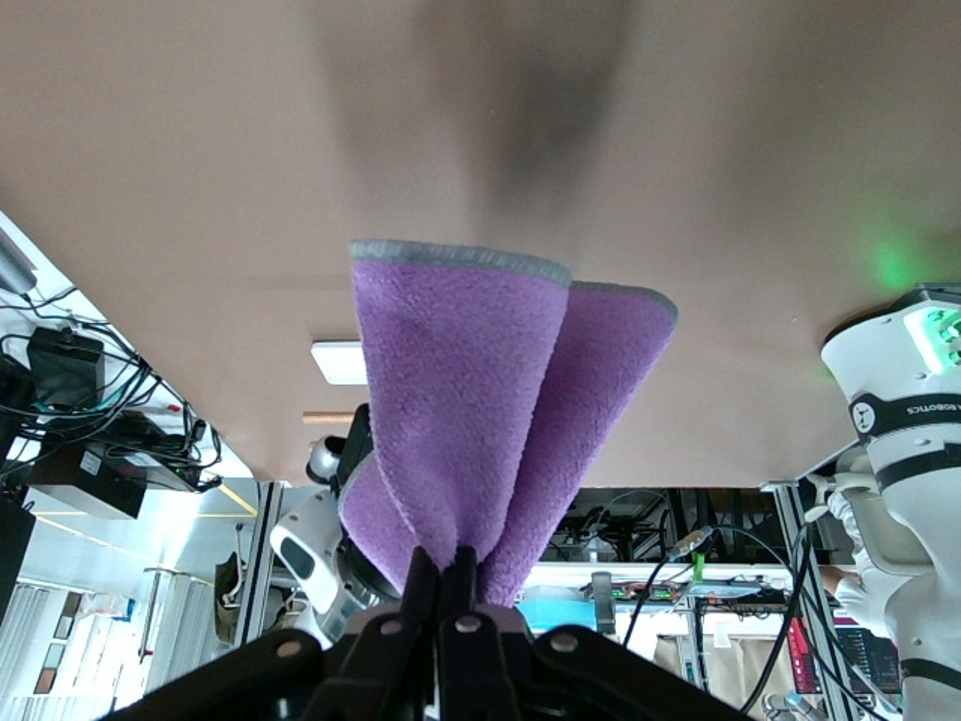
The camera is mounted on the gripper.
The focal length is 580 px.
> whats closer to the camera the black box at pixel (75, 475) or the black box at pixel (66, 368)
black box at pixel (66, 368)
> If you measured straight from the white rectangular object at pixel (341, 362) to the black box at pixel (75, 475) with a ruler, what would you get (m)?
0.662
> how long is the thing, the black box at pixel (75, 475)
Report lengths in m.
0.240
